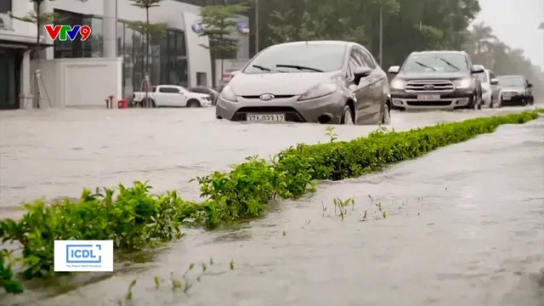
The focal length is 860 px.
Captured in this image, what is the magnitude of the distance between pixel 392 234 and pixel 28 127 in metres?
5.47

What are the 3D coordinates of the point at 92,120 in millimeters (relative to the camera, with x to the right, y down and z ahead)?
(-1881, -342, 9016)

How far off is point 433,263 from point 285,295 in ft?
2.21

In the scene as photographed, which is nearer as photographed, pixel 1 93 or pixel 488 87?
pixel 1 93

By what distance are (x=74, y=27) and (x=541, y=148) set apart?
489 cm

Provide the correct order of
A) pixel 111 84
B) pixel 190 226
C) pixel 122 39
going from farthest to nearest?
pixel 111 84 → pixel 122 39 → pixel 190 226

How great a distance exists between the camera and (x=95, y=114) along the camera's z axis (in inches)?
359

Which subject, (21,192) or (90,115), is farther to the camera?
(90,115)

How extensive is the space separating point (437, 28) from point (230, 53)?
9007 mm

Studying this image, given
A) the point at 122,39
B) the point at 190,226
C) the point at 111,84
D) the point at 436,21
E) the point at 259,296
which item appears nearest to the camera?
the point at 259,296

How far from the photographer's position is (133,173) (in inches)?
202

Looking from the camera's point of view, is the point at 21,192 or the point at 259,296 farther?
the point at 21,192

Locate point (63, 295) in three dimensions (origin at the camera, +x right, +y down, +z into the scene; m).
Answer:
(-0.57, 0.39, 2.37)

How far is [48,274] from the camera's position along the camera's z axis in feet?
8.14

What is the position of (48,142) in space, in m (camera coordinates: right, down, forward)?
(-1.78, -0.08, 6.89)

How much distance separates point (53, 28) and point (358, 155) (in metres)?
2.14

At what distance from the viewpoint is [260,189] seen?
3965 mm

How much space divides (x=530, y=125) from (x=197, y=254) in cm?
1082

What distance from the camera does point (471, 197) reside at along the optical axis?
464cm

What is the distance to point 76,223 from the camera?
2.56m

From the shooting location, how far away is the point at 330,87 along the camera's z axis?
384 inches

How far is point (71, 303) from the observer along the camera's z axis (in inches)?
90.9

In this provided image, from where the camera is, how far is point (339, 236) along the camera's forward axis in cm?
340
